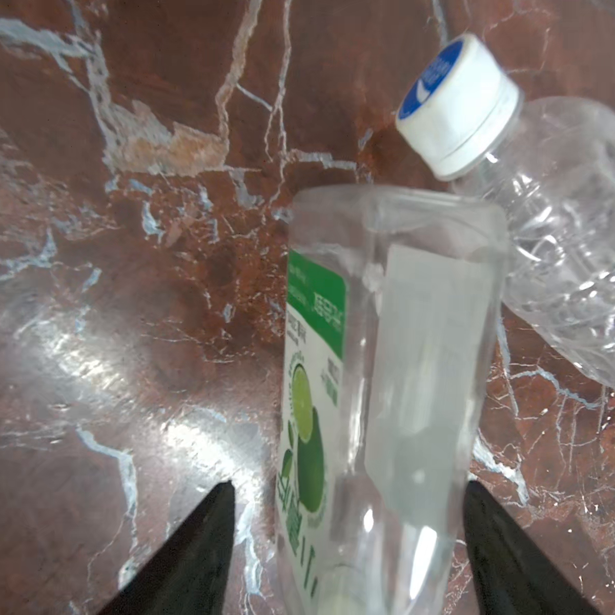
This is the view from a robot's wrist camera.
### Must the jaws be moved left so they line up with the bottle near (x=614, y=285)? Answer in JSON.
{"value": false}

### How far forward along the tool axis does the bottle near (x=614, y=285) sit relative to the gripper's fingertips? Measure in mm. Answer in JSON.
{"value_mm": 39}

